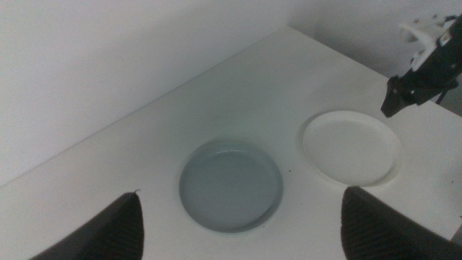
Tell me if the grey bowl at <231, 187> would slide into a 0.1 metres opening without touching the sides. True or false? false
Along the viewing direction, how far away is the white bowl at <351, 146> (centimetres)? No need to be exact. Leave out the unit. 64
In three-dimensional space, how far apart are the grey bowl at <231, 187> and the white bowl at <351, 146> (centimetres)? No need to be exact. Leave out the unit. 25
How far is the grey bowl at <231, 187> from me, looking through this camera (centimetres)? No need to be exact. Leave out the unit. 59
